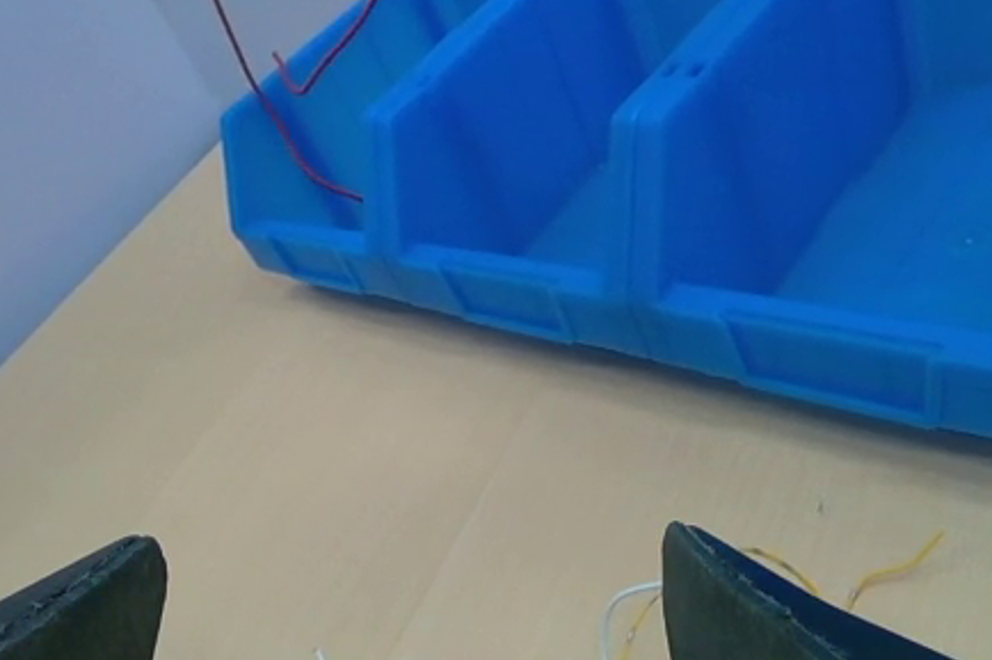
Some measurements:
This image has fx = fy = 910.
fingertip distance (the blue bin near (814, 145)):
32.0 cm
